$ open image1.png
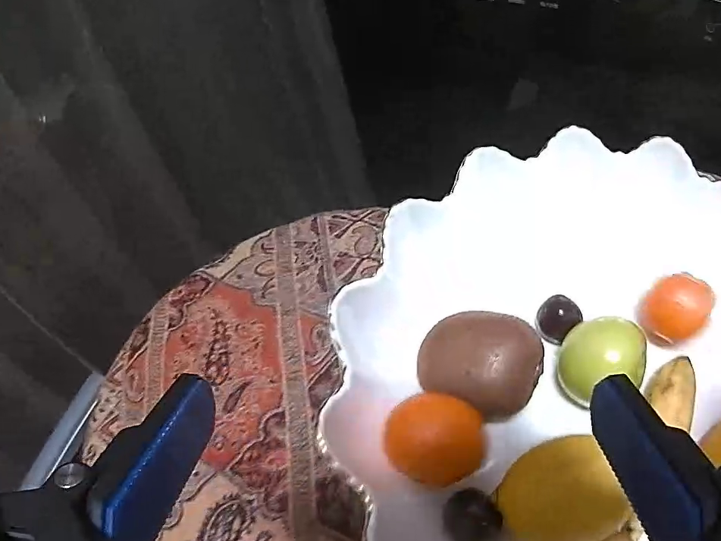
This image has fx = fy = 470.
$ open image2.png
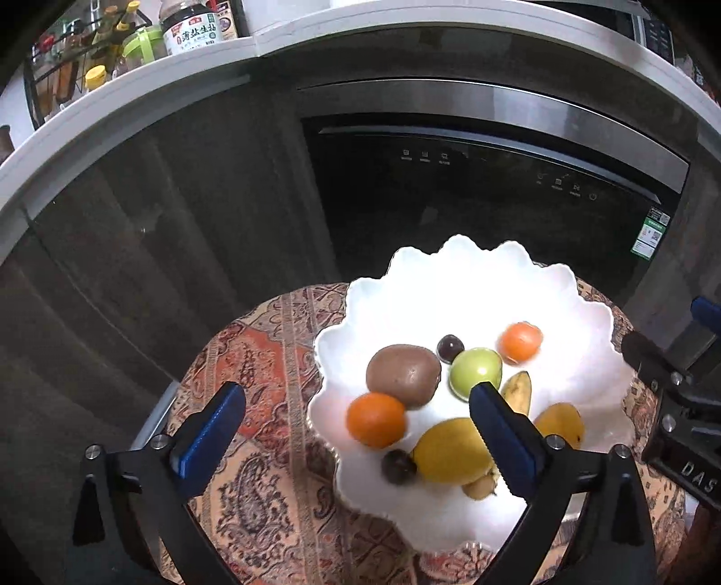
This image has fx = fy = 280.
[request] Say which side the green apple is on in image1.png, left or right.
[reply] Right.
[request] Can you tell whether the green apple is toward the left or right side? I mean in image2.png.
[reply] Right.
